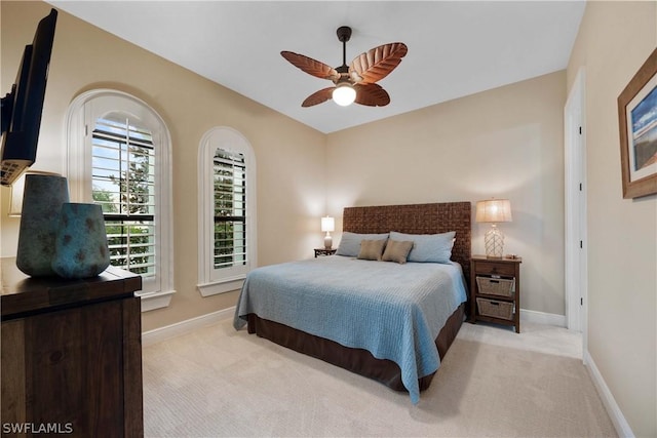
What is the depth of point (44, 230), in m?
0.77
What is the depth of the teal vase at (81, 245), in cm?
76.0
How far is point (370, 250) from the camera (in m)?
3.61
